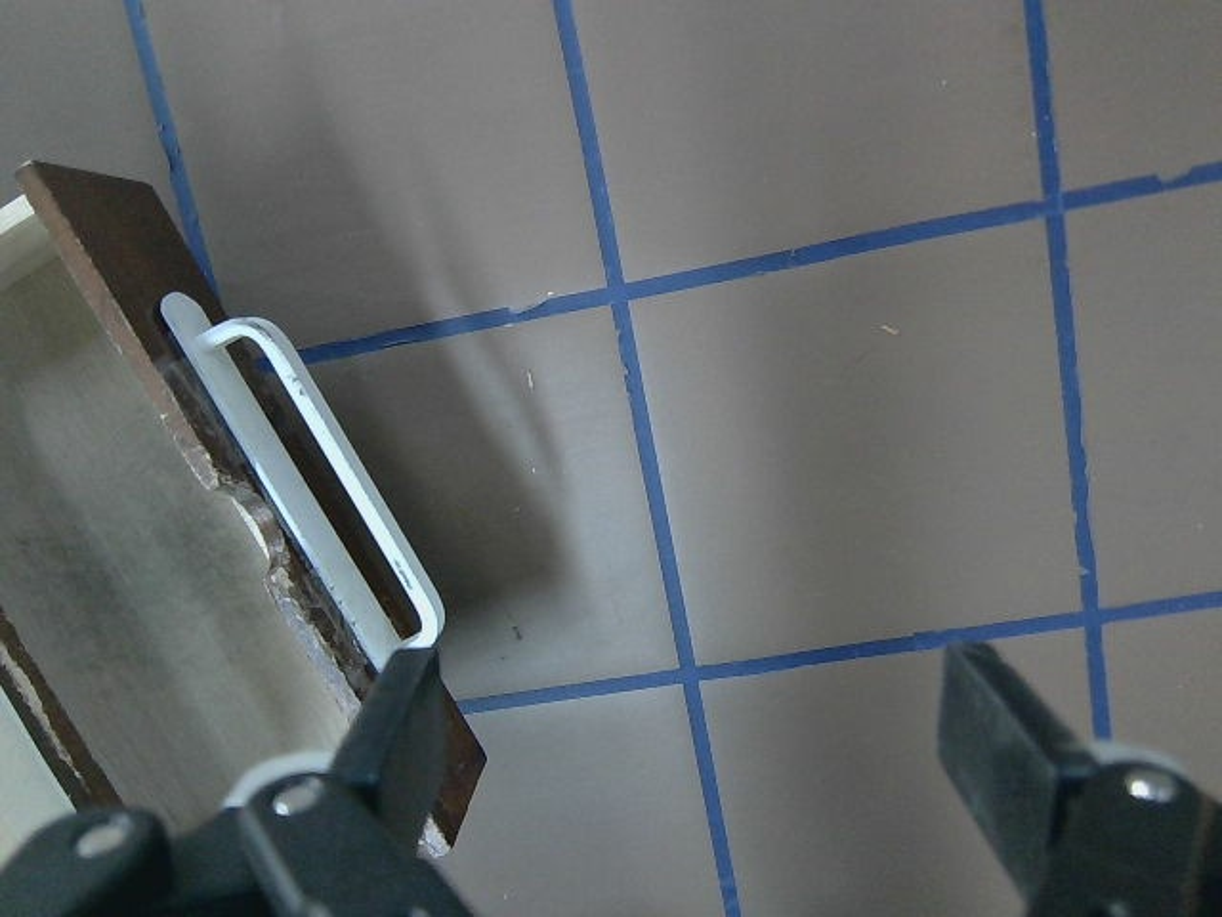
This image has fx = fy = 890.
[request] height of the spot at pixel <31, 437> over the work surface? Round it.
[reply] Roughly 5 inches.
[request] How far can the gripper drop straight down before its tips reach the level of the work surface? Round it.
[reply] Roughly 14 inches.
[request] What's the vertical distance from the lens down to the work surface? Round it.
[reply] Roughly 20 inches.
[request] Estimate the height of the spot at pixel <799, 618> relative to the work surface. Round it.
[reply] Roughly 0 inches.
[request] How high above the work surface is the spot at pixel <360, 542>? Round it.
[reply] Roughly 5 inches.
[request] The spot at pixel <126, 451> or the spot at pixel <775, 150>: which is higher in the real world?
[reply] The spot at pixel <126, 451>.
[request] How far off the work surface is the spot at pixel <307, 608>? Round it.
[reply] Roughly 7 inches.
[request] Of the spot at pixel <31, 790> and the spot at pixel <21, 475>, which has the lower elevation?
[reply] The spot at pixel <21, 475>.
